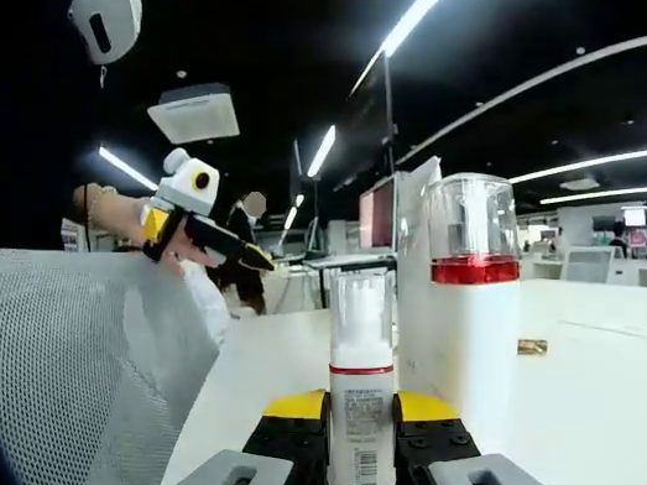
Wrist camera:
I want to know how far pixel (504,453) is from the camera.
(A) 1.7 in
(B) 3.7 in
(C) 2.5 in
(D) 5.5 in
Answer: (B) 3.7 in
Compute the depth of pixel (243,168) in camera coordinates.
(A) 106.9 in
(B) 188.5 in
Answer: (B) 188.5 in
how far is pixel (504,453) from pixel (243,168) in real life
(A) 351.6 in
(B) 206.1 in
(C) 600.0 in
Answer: (B) 206.1 in
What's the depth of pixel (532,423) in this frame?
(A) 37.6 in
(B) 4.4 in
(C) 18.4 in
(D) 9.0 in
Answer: (B) 4.4 in
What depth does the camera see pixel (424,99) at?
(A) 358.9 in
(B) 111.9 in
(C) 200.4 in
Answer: (B) 111.9 in
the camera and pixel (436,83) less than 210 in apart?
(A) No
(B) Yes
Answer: (B) Yes
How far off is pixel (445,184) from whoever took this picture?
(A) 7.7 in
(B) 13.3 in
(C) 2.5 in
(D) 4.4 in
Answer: (D) 4.4 in
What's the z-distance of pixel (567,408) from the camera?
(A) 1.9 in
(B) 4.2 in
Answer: (B) 4.2 in
